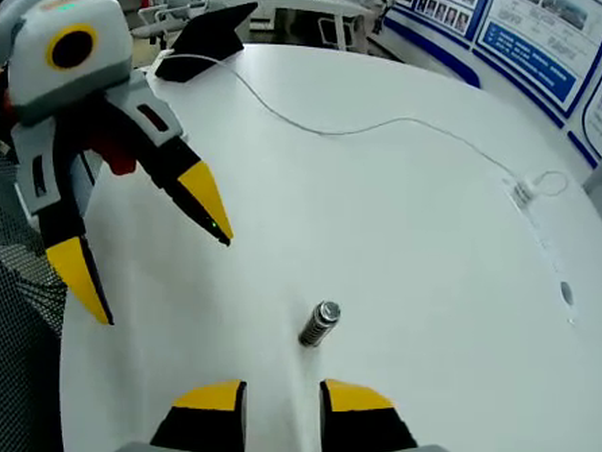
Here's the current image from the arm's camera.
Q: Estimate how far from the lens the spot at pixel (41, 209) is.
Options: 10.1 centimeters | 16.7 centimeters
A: 10.1 centimeters
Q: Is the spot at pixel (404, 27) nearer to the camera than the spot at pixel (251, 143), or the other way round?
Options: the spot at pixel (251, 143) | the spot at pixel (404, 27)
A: the spot at pixel (251, 143)
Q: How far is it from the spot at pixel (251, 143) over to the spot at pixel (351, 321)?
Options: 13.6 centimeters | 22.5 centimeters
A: 22.5 centimeters
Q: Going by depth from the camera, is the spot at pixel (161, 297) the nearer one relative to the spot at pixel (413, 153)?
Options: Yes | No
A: Yes
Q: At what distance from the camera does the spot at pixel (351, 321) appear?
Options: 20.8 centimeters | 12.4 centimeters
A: 20.8 centimeters
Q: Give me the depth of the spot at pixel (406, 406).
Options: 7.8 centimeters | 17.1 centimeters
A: 17.1 centimeters
